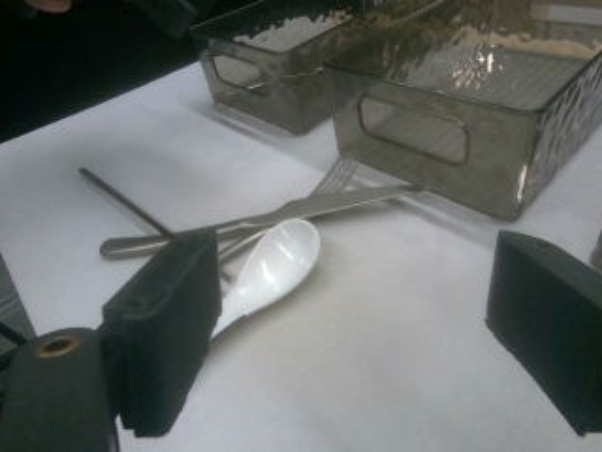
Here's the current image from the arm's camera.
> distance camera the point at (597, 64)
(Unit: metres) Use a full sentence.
The camera's distance to the point at (597, 64) comes out to 0.232 m.
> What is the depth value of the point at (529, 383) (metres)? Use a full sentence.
The camera is separated from the point at (529, 383) by 0.178 m.
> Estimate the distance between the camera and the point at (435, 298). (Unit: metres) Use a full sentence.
In this image, the depth of the point at (435, 298) is roughly 0.220 m.
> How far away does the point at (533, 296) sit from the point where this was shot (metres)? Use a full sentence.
The point at (533, 296) has a depth from the camera of 0.082 m.
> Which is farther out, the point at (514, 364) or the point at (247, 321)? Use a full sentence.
Between the point at (514, 364) and the point at (247, 321), the object deeper in the scene is the point at (247, 321).
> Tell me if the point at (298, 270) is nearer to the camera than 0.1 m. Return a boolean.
false
